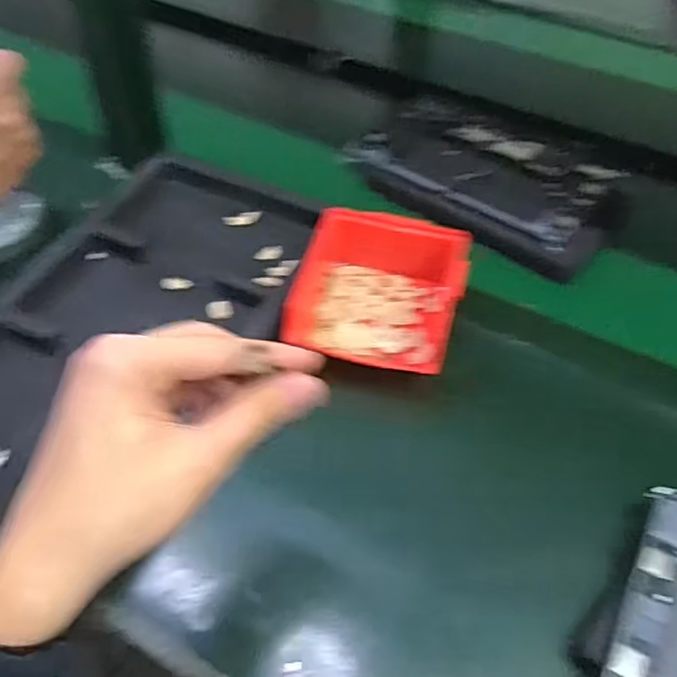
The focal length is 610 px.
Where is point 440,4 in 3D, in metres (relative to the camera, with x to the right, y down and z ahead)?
(0.180, -0.588, 1.084)

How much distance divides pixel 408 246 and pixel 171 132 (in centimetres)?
30.0

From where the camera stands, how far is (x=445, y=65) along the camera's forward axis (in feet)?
4.062

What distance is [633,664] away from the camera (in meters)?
0.348

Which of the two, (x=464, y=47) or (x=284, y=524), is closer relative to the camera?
(x=284, y=524)

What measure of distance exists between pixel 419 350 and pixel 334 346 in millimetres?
72

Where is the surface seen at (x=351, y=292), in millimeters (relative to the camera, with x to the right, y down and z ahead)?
(12, -41, 556)

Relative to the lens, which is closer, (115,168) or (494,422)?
(494,422)

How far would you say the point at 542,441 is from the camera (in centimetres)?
49.8

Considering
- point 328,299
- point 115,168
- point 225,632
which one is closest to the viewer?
point 225,632

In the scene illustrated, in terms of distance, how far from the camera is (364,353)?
519mm

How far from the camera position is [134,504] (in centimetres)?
24.1

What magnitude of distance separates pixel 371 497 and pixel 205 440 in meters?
0.257

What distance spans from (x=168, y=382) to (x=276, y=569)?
0.268 m

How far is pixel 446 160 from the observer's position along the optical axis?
0.662 metres

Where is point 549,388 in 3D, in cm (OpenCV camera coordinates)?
(17.6, 4.2, 50.7)

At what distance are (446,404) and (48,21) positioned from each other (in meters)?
0.479

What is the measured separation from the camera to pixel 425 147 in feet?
2.207

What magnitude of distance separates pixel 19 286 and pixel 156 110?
235 millimetres

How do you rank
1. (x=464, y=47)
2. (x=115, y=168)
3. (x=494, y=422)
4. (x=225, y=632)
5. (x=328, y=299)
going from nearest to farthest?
(x=225, y=632) < (x=494, y=422) < (x=328, y=299) < (x=115, y=168) < (x=464, y=47)

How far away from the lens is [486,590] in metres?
0.456

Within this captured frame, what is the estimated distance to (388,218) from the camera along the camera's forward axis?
0.530 metres

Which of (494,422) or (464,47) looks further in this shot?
(464,47)
